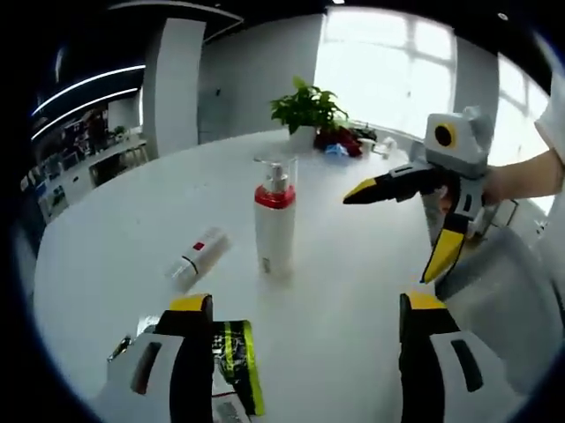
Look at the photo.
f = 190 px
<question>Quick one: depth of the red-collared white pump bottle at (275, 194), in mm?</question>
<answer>184 mm</answer>
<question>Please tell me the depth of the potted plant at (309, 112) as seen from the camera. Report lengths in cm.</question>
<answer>76.2 cm</answer>
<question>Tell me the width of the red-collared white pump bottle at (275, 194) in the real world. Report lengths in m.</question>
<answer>0.043 m</answer>
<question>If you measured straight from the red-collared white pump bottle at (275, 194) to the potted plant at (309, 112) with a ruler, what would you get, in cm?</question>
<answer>74.1 cm</answer>
